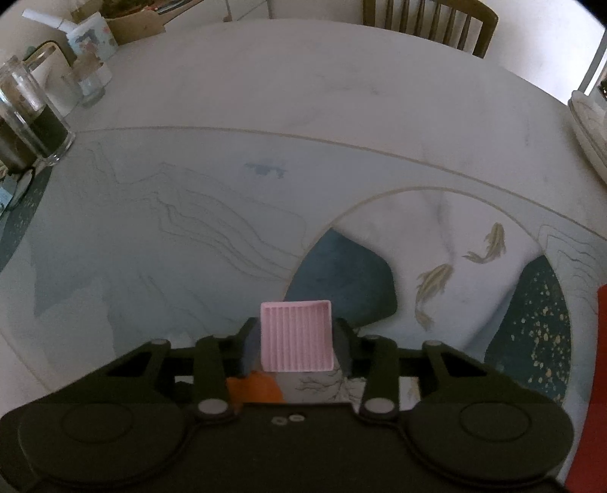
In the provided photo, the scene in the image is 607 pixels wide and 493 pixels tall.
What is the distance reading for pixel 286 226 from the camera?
0.663 feet

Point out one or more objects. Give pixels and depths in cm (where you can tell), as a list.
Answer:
- patterned table mat [190, 235]: 20.5 cm
- pink ribbed square tray [296, 335]: 14.2 cm
- orange [257, 387]

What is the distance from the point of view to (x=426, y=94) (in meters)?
0.255

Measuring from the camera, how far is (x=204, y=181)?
0.225 m

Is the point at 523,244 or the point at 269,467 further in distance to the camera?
the point at 523,244

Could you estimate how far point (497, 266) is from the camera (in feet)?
0.586

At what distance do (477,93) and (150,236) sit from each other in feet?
1.315

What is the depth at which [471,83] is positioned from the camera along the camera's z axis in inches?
10.49

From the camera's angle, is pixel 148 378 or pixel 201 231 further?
pixel 201 231

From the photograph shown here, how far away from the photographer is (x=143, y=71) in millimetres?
333

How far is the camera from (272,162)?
22.6 cm

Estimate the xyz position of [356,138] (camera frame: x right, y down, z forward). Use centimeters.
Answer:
(5.1, -10.7, 23.2)

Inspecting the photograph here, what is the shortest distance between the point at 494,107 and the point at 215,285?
36.8 cm

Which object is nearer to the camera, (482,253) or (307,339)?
(307,339)

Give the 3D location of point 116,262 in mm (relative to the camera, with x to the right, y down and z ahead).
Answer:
(-153, 3, 202)

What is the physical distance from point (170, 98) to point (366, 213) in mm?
280

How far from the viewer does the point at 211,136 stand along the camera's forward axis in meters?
0.246

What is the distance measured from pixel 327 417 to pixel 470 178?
0.778 feet
